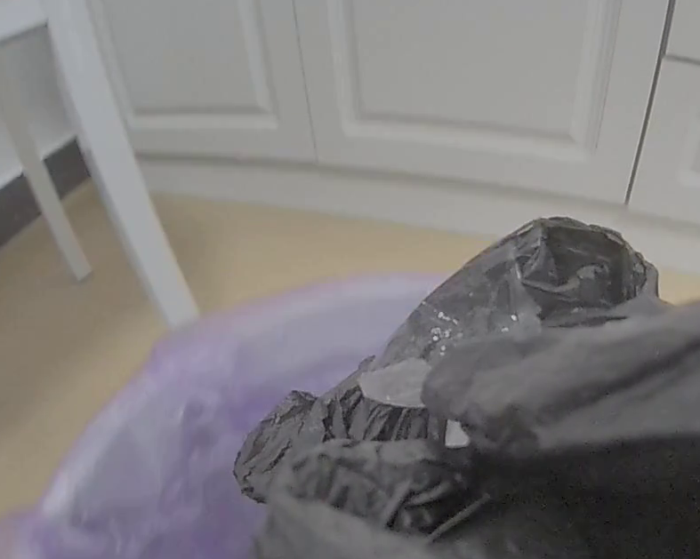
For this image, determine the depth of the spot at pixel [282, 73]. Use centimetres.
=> 56.5 centimetres
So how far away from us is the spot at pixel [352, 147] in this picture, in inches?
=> 23.4 inches
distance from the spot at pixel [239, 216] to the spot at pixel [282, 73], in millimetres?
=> 243 millimetres
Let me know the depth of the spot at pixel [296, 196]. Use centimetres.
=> 70.2 centimetres
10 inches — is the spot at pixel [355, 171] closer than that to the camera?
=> no
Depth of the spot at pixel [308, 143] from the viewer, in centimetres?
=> 62.0 centimetres
